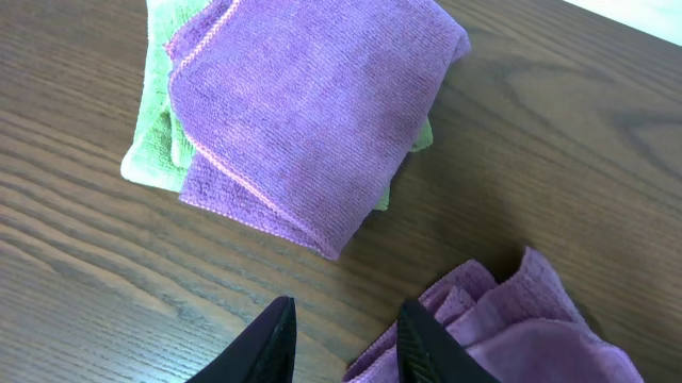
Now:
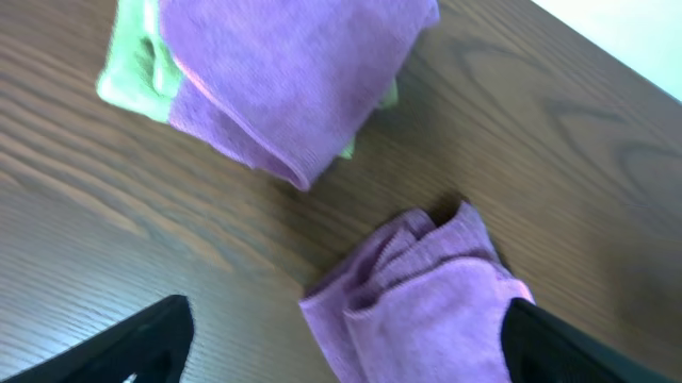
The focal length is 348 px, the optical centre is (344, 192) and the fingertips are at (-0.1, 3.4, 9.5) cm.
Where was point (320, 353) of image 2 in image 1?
out of view
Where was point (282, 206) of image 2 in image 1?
[316, 271]
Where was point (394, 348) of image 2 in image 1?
out of view
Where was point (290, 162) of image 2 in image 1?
[312, 231]
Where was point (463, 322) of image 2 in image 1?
out of view
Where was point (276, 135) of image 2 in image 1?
[296, 201]
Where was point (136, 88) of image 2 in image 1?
[156, 164]
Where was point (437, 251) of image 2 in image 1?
[501, 312]
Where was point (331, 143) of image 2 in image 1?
[358, 202]
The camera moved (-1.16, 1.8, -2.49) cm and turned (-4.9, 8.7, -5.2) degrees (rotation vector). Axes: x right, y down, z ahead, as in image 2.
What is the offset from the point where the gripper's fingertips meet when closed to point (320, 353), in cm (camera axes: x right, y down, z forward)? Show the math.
In image 1: out of view, so can't triangulate
Depth by eye ≈ 23.6 cm
Right of the camera ≈ -1.6 cm
Down from the camera ≈ 11.1 cm
From the fingertips = (right, down, depth) - fingertips = (-1.6, 11.1, 23.6) - (-0.1, 3.4, 9.5) = (-1.5, 7.7, 14.1) cm
Between the fingers? no
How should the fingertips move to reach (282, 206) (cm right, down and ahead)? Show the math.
In image 1: (316, 271)
Lens distortion: small
With the camera's turn undone = (316, 271) rotated by (4.9, -8.7, 5.2) degrees = (257, 237)
Shift in y = 237 - 206 = 31 px
Pixels from centre = 237 - 192 = 45 px
Depth = (focal length * move down - pixels from centre * move ahead) / shift = (348 * 1.8 - 45 * (-2.49)) / 31 = (626.4 - (-112.05)) / 31 = 738.45 / 31 = 23.8 cm
Right of the camera = (x - centre x) * depth / focal length = (282 - 344) * 23.8 / 348 = -4.2 cm
Down from the camera = (y - centre y) * depth / focal length = (206 - 192) * 23.8 / 348 = 1.0 cm
From the fingertips = (right, down, depth) - fingertips = (-4.2, 1.0, 23.8) - (-0.1, 3.4, 9.5) = (-4.1, -2.4, 14.3) cm
Between the fingers? no
